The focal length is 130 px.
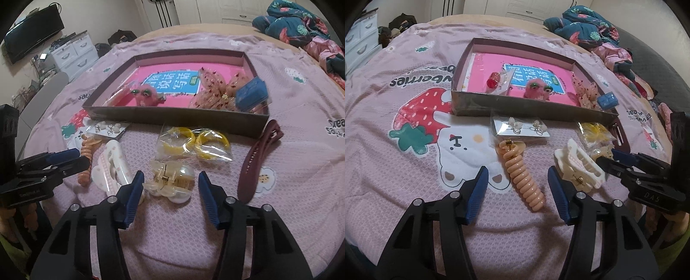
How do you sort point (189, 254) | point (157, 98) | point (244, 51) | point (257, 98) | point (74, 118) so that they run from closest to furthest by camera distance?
1. point (189, 254)
2. point (257, 98)
3. point (157, 98)
4. point (74, 118)
5. point (244, 51)

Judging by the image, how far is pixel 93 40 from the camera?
130.0 cm

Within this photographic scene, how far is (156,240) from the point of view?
97 mm

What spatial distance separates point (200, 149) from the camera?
0.431 feet

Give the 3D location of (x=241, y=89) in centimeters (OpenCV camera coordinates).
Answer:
(9.0, -6.6, 14.3)

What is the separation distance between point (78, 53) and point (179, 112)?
5.157 feet

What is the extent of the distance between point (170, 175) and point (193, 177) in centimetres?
2.2

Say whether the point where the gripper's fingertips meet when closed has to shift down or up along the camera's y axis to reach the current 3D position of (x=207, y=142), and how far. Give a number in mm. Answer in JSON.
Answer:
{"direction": "up", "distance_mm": 35}

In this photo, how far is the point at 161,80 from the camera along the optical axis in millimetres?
255

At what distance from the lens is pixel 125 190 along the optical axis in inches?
3.50

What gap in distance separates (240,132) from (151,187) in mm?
117

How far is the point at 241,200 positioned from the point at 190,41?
0.539 metres

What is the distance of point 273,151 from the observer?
0.395 feet

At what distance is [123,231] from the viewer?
10.6 centimetres

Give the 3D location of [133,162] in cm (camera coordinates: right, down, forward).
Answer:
(-4.5, 2.5, 15.2)

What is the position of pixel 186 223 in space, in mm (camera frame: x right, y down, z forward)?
(14, 74, 103)

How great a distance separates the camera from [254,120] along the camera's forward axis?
12.2 centimetres

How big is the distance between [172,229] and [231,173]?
8.0 centimetres

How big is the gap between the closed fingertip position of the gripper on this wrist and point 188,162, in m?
0.024

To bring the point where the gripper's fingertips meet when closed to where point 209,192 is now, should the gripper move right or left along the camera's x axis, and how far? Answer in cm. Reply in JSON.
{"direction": "right", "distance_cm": 2.6}

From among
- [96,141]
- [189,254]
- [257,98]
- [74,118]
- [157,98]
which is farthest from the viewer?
[74,118]

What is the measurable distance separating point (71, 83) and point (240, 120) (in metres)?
0.678

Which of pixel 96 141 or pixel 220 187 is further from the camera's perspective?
pixel 96 141

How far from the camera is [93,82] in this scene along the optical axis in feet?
1.153

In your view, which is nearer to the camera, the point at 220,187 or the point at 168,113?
the point at 220,187

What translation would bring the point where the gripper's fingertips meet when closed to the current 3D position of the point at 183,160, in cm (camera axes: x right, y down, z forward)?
(1.2, -1.7, 1.2)

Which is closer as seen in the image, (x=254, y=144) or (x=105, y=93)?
(x=254, y=144)
